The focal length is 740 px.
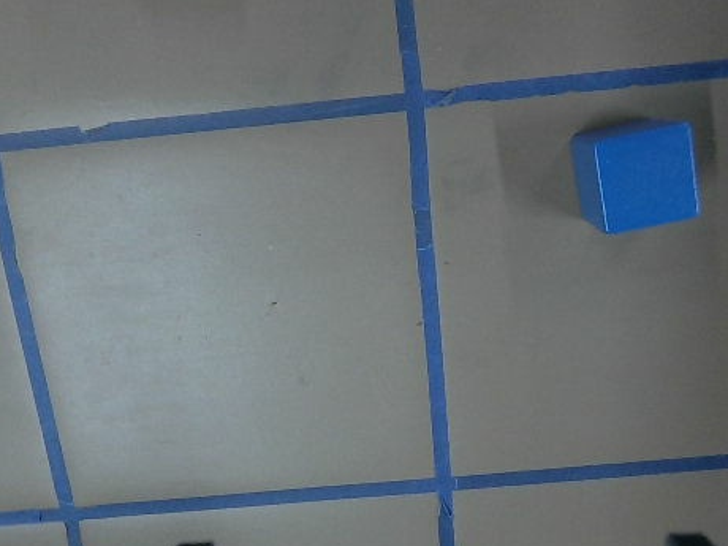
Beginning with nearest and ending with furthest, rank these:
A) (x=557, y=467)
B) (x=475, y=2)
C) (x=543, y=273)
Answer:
(x=475, y=2)
(x=543, y=273)
(x=557, y=467)

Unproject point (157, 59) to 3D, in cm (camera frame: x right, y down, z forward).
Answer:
(-11.5, -11.9, 41.7)

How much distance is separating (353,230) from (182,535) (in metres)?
0.23

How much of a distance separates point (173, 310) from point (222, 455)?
0.10 meters

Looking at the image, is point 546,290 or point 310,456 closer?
point 546,290

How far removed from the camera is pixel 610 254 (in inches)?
17.00

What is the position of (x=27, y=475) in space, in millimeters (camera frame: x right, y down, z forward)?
(-218, 131, 479)

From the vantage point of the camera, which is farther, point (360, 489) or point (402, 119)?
point (360, 489)

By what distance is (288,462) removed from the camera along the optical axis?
18.50 inches

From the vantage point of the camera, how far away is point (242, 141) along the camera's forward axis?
425 mm

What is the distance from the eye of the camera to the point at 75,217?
1.442 feet

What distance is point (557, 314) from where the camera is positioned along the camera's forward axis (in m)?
0.44

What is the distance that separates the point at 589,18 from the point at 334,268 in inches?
7.86

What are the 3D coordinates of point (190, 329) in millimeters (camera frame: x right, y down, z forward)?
(-106, 35, 452)

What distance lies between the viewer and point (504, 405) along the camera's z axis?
0.46 meters

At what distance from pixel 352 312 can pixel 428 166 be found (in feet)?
0.32

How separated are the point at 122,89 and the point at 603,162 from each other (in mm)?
266

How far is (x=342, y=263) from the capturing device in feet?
1.44

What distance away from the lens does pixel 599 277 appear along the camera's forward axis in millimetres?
435

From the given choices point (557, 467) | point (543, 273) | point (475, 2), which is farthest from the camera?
point (557, 467)

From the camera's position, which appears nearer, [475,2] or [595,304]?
[475,2]

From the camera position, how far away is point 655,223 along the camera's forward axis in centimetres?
37.5

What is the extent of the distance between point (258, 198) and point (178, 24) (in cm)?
10.4
